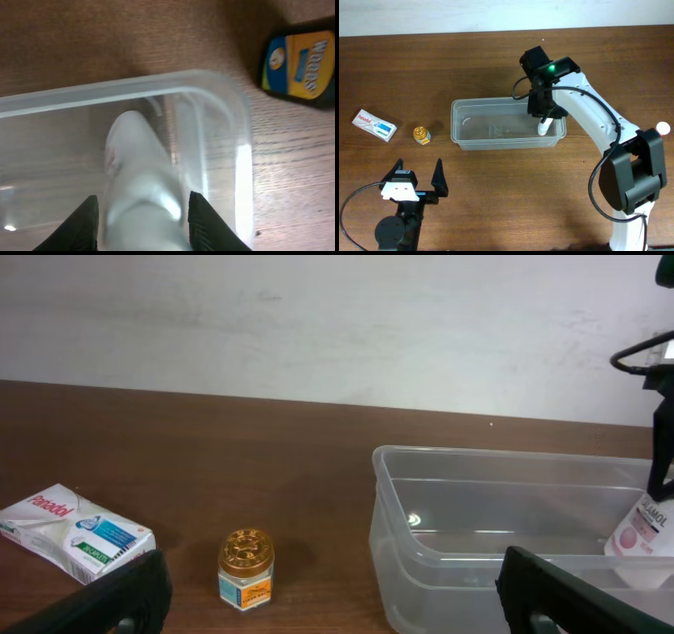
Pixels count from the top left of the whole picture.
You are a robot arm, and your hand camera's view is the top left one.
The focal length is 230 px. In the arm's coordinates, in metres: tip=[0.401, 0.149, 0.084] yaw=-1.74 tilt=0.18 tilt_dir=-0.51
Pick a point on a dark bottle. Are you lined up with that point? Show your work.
Dark bottle: pixel (305, 66)
Spot straight below the gripper: (128, 138)
Offset right in the image ≈ 0.097 m
Offset up in the image ≈ 0.057 m
Image right, in the arm's axes = (cos(yaw), sin(yaw)) = (cos(-1.74), sin(-1.74)) = (-0.168, -0.986)
Image up, in the arm's axes = (-sin(yaw), cos(yaw)) = (0.986, -0.168)
Move = offset right · image right + offset up · image up = 0.097 · (-0.168, -0.986) + 0.057 · (0.986, -0.168) = (0.040, -0.105) m
Target = tip + move = (0.401, 0.149) + (0.040, -0.105) = (0.441, 0.044) m
Length of the move = √(0.040² + (-0.105)²) = 0.112 m
Lined up (within 0.02 m)? 0.112 ≥ 0.02, so no
